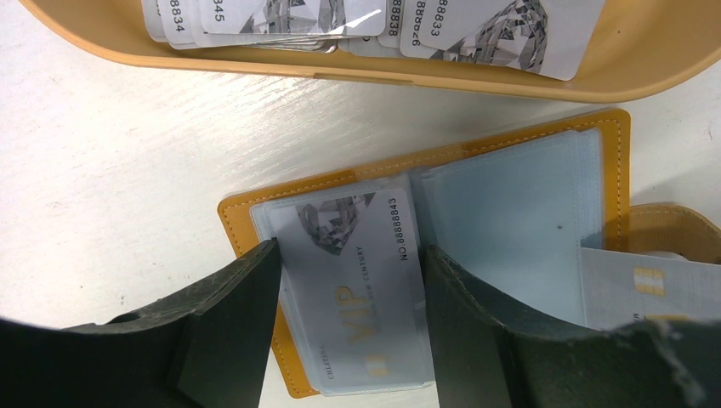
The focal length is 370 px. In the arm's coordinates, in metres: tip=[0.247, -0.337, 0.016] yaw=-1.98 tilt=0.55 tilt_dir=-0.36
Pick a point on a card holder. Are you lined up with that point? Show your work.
Card holder: at (604, 234)
Where the gripper would land: (353, 249)
Error right in the picture: about 0.102 m
Error up in the picture: about 0.006 m
Picture right, in the arm's axes = (cos(yaw), sin(yaw)) = (cos(-1.98), sin(-1.98)) = (-0.398, -0.917)
Picture up, in the arm's axes = (-sin(yaw), cos(yaw)) = (0.917, -0.398)
Move = error right * picture right + error up * picture up = 0.102 * (-0.398, -0.917) + 0.006 * (0.917, -0.398) = (-0.035, -0.096) m
New position = tip + move = (0.247, -0.337) + (-0.035, -0.096) = (0.212, -0.433) m
Distance to move = sqrt((-0.035)^2 + (-0.096)^2) = 0.102 m
Lined up (within 0.02 m)? 0.102 >= 0.02, so no
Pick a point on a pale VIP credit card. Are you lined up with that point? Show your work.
Pale VIP credit card: at (351, 292)
Where the gripper would land: (353, 249)
Error right in the picture: about 0.000 m
Error up in the picture: about -0.017 m
Picture right, in the arm's axes = (cos(yaw), sin(yaw)) = (cos(-1.98), sin(-1.98)) = (-0.398, -0.917)
Picture up, in the arm's axes = (-sin(yaw), cos(yaw)) = (0.917, -0.398)
Move = error right * picture right + error up * picture up = 0.000 * (-0.398, -0.917) + (-0.017) * (0.917, -0.398) = (-0.016, 0.007) m
New position = tip + move = (0.247, -0.337) + (-0.016, 0.007) = (0.231, -0.330) m
Distance to move = sqrt((-0.016)^2 + 0.007^2) = 0.017 m
Lined up (within 0.02 m)? 0.017 < 0.02, so yes
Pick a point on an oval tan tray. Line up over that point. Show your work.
Oval tan tray: at (654, 46)
Where the gripper would land: (353, 249)
Error right in the picture: about 0.090 m
Error up in the picture: about 0.074 m
Picture right, in the arm's axes = (cos(yaw), sin(yaw)) = (cos(-1.98), sin(-1.98)) = (-0.398, -0.917)
Picture up, in the arm's axes = (-sin(yaw), cos(yaw)) = (0.917, -0.398)
Move = error right * picture right + error up * picture up = 0.090 * (-0.398, -0.917) + 0.074 * (0.917, -0.398) = (0.032, -0.112) m
New position = tip + move = (0.247, -0.337) + (0.032, -0.112) = (0.279, -0.449) m
Distance to move = sqrt(0.032^2 + (-0.112)^2) = 0.116 m
Lined up already (within 0.02 m)? 0.116 >= 0.02, so no
